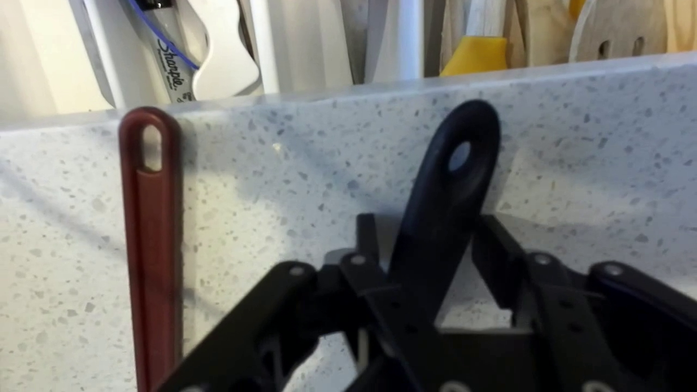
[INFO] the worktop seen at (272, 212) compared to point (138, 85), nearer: the worktop seen at (272, 212)
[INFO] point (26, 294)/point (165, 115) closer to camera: point (165, 115)
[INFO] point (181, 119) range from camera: 0.146 meters
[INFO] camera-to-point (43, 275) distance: 0.165 meters
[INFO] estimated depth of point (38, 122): 0.154 meters
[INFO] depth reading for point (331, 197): 0.162 meters
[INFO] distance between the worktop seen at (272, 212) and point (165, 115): 0.053 meters
